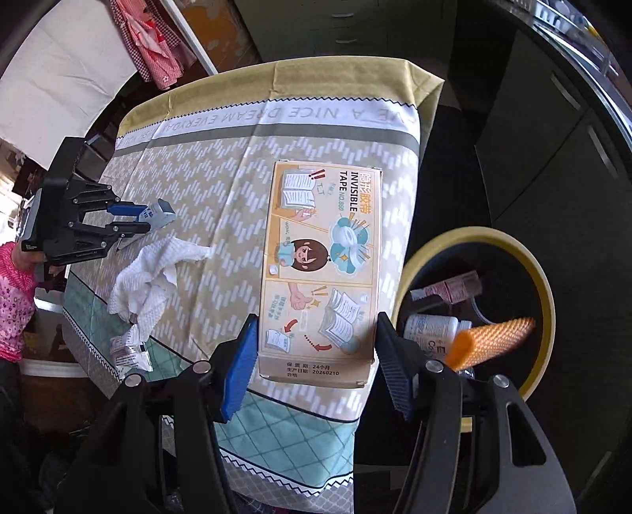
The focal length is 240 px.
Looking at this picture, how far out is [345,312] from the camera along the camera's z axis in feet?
0.37

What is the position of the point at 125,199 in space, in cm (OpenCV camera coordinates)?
(-31.6, -10.3, 30.8)

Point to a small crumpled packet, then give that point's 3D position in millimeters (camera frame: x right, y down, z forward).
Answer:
(130, 350), at (-207, 101, 203)

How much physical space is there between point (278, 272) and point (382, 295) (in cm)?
11.3

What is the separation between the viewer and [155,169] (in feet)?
1.01

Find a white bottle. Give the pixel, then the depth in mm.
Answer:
(431, 328), 257 mm

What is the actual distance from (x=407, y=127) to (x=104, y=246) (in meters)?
0.37

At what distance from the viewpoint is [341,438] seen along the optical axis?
0.17m

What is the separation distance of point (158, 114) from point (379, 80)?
0.43 metres

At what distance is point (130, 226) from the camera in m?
0.23

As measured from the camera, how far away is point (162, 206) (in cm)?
25.0

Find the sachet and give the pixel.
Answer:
(159, 212)

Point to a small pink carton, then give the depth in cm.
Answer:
(450, 289), 30.4 cm

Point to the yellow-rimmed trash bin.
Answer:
[545, 293]

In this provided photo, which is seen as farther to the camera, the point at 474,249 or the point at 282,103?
the point at 282,103

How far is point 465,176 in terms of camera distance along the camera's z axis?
2.830 ft

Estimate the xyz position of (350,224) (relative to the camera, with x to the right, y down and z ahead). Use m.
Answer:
(0.019, -0.019, 0.122)

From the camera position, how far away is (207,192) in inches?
10.39

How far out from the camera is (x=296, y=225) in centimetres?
12.3

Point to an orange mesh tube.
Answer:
(494,340)

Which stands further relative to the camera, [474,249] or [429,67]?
[429,67]

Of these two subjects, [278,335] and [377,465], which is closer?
[278,335]

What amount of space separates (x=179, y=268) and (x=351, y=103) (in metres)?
0.28
